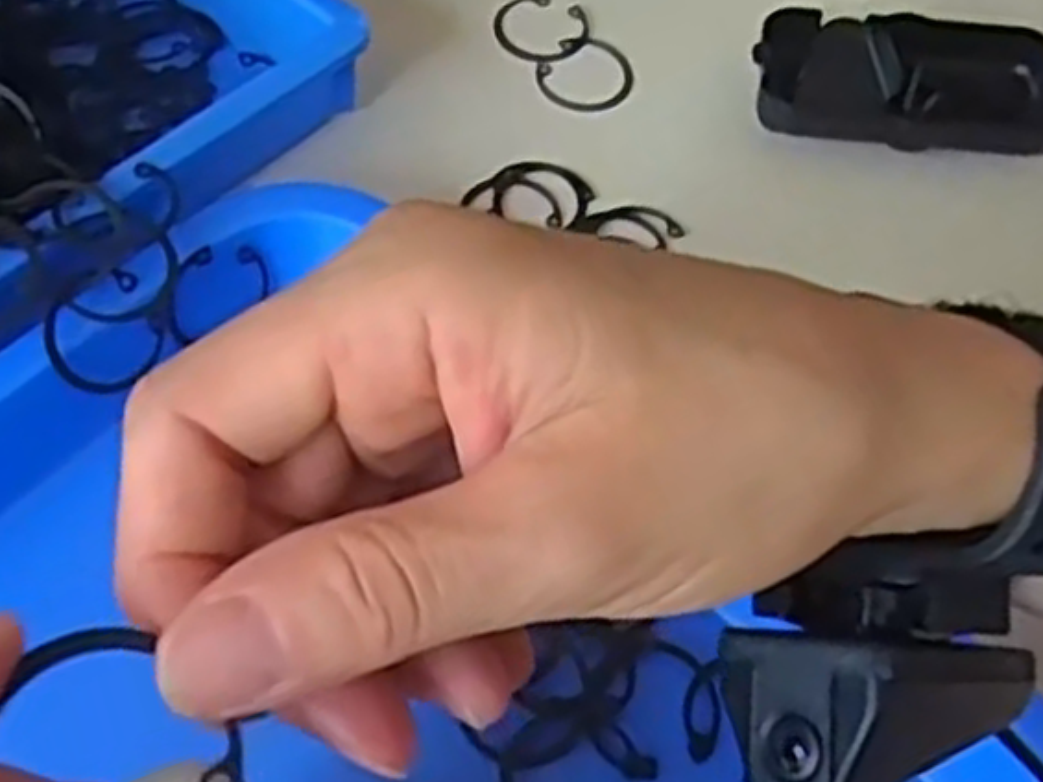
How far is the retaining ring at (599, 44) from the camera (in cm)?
48.4
